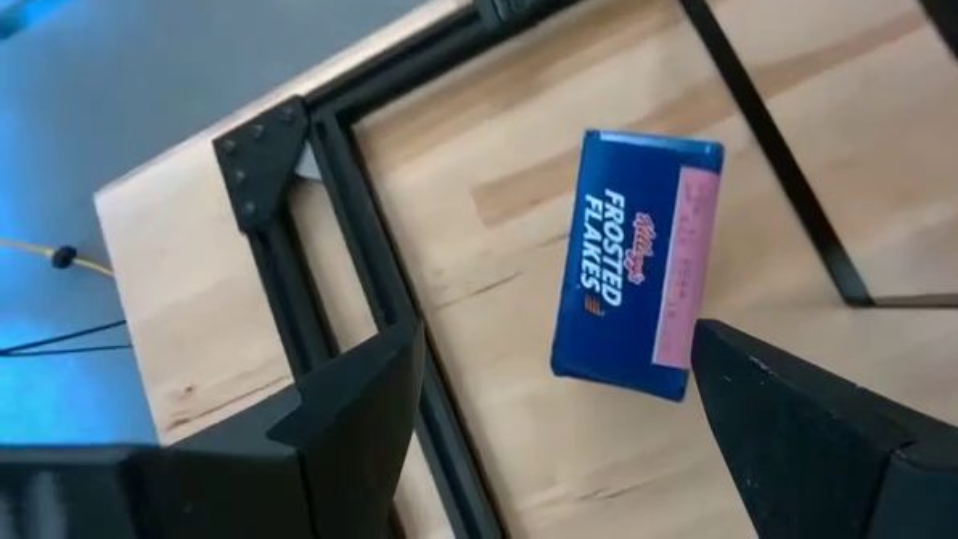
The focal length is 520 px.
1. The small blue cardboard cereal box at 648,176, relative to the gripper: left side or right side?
right
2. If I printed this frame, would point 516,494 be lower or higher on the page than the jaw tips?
lower
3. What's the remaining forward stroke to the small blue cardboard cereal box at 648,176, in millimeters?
47
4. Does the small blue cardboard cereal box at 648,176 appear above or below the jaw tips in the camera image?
above
